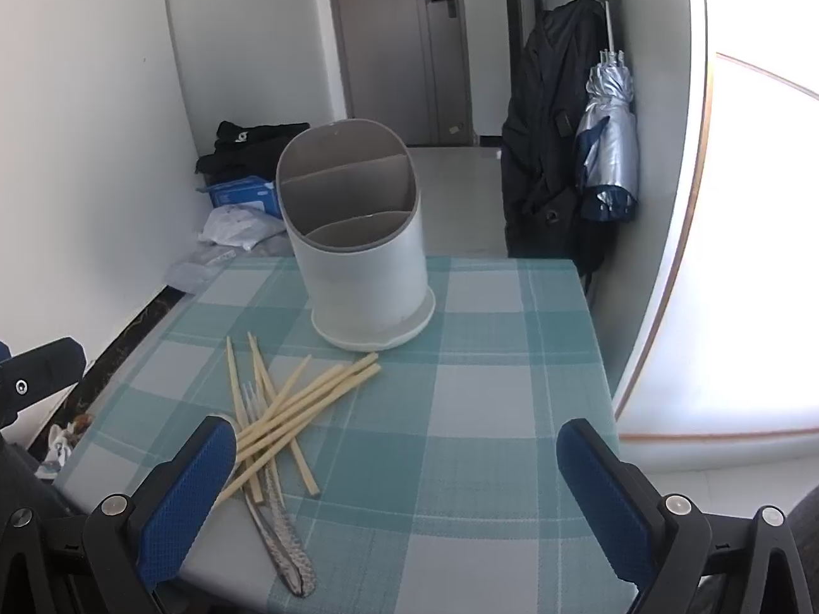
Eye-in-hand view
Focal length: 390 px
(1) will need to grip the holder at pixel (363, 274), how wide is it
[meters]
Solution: The holder at pixel (363, 274): about 0.100 meters.
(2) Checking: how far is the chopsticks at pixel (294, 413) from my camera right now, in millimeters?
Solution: Depth: 289 millimeters.
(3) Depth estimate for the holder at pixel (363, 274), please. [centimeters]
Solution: Roughly 28.8 centimeters from the viewpoint.
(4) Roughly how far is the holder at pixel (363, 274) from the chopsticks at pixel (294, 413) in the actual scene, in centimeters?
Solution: My estimate is 12.1 centimeters.
